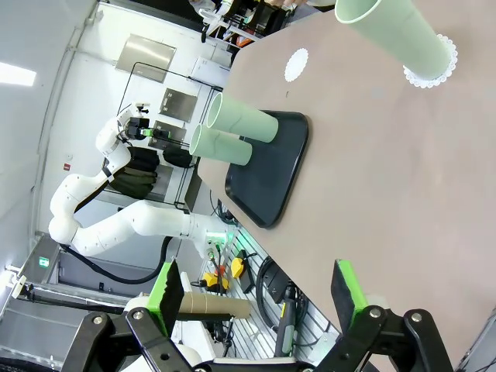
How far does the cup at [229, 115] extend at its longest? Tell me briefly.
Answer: Best guess, 17.2 cm.
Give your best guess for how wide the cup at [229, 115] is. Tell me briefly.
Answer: Approximately 7.2 cm.
